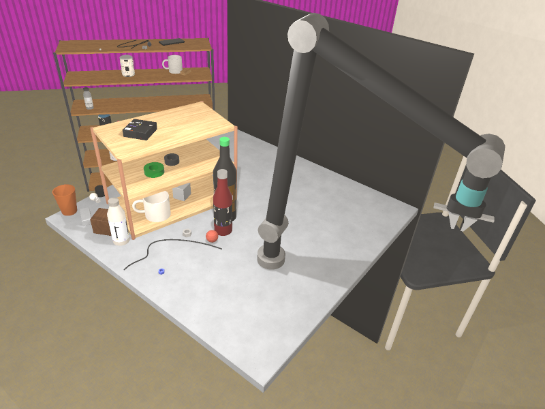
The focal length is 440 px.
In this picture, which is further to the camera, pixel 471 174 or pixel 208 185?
pixel 208 185

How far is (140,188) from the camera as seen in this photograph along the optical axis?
4.504 feet

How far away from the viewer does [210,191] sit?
161.8cm

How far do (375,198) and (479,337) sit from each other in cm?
106.1

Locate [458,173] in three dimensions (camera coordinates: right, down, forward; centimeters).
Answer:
(85.8, -14.3, 203.6)

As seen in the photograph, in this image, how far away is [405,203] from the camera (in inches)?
64.89

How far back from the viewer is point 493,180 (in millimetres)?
1838

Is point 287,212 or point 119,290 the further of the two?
point 119,290

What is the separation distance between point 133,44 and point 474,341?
95.68 inches

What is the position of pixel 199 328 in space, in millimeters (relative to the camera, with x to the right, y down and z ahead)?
(-190, 325, 1157)

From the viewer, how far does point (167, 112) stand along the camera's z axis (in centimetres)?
148.5

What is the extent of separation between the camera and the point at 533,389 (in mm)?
1970

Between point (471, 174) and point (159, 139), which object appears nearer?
point (471, 174)

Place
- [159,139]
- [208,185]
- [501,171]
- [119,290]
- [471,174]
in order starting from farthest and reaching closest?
[119,290], [501,171], [208,185], [159,139], [471,174]

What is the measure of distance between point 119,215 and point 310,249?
1.961ft

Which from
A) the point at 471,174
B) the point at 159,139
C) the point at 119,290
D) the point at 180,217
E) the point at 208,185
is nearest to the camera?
the point at 471,174

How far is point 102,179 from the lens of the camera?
148.4cm

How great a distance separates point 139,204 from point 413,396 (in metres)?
1.41

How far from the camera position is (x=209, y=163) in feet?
4.95

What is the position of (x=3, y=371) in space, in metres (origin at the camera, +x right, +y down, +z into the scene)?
(-1.157, 0.718, 1.899)

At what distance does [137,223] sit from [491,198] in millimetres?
1427

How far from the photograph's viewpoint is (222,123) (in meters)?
1.44

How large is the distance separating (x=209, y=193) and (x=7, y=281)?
1.41 metres
